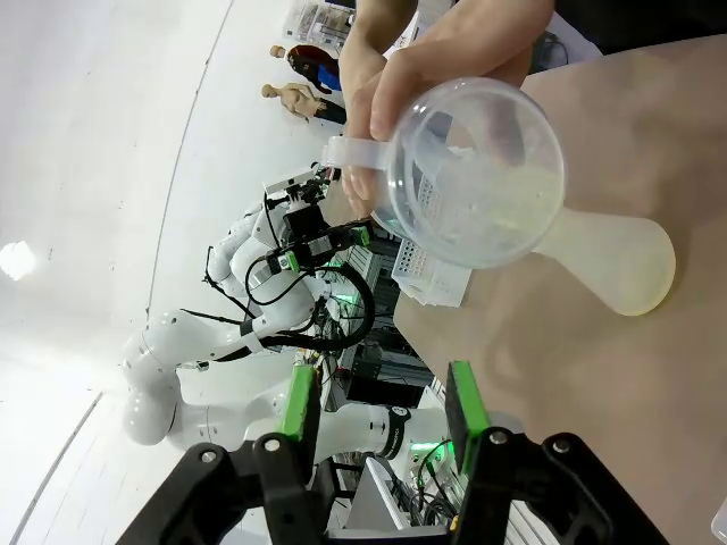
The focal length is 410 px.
### Find the distance between the surface at <294, 63> and the camera.
around 374 cm

### depth from camera for the surface at <90, 508>
around 218 cm

### What distance is the surface at <669, 410> from the camera at?
around 30 cm

